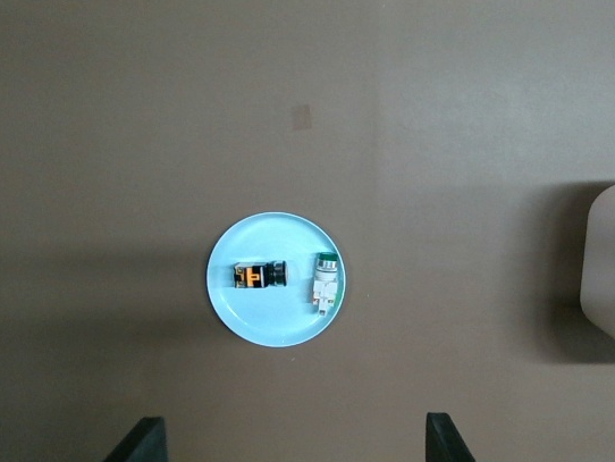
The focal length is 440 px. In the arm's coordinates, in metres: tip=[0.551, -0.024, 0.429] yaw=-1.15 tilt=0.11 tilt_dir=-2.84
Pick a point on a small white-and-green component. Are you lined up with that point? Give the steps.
Small white-and-green component: pixel (323, 285)
Going straight down, the gripper lands at: (323, 241)
Offset right in the image ≈ 0.000 m
Offset up in the image ≈ -0.051 m
Image right, in the arm's axes = (cos(yaw), sin(yaw)) = (cos(-1.15), sin(-1.15)) = (0.408, -0.913)
Image up, in the arm's axes = (-sin(yaw), cos(yaw)) = (0.913, 0.408)
Move = offset right · image right + offset up · image up = 0.000 · (0.408, -0.913) + (-0.051) · (0.913, 0.408) = (-0.047, -0.021) m
Target = tip + move = (0.551, -0.024) + (-0.047, -0.021) = (0.504, -0.045) m
Length of the move = √((-0.047)² + (-0.021)²) = 0.051 m
Lined up (within 0.02 m)? 0.051 ≥ 0.02, so no
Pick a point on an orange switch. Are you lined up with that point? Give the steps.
Orange switch: pixel (259, 276)
Going straight down, the gripper lands at: (323, 241)
Offset right in the image ≈ -0.083 m
Offset up in the image ≈ -0.038 m
Image right, in the arm's axes = (cos(yaw), sin(yaw)) = (cos(-1.15), sin(-1.15)) = (0.408, -0.913)
Image up, in the arm's axes = (-sin(yaw), cos(yaw)) = (0.913, 0.408)
Move = offset right · image right + offset up · image up = -0.083 · (0.408, -0.913) + (-0.038) · (0.913, 0.408) = (-0.069, 0.060) m
Target = tip + move = (0.551, -0.024) + (-0.069, 0.060) = (0.482, 0.036) m
Length of the move = √((-0.069)² + 0.060²) = 0.091 m
Lined up (within 0.02 m)? 0.091 ≥ 0.02, so no
